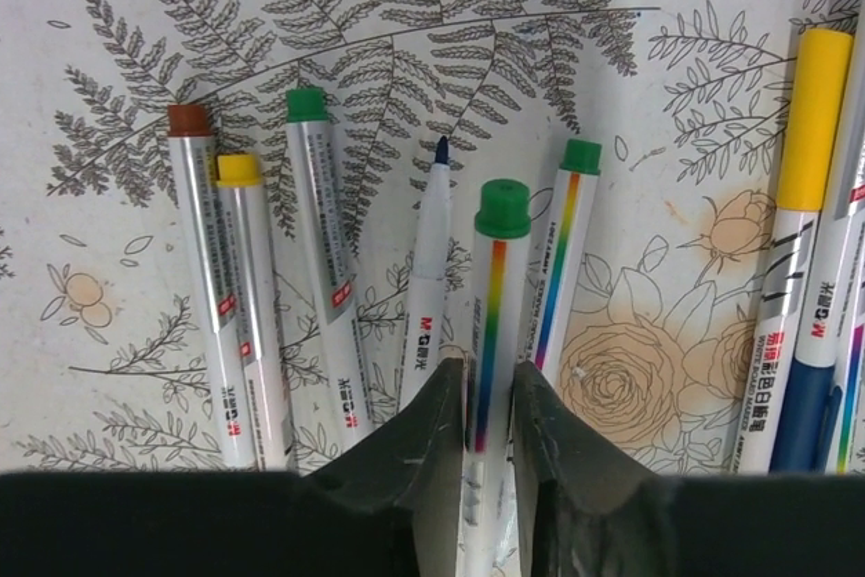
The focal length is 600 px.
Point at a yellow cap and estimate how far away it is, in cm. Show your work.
Pixel: (825, 46)
Edge pixels: (798, 209), (828, 29)
Apparent span = √((828 − 798)² + (209 − 29)²) = 182 px
Actual span ≈ 4.1 cm
Distance from the camera = focal length × actual span / apparent span = 600 × 4.1 / 182 = 13.5 cm
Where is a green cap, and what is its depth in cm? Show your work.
Pixel: (501, 218)
Edge pixels: (502, 180), (502, 238)
Apparent span = 238 − 180 = 58 px
Actual span ≈ 1.2 cm
Distance from the camera = focal length × actual span / apparent span = 600 × 1.2 / 58 = 12.4 cm
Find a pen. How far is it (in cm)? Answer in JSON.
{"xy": [846, 174], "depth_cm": 14.0}
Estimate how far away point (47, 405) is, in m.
0.18
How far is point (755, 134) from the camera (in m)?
0.15
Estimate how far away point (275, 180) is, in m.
0.16
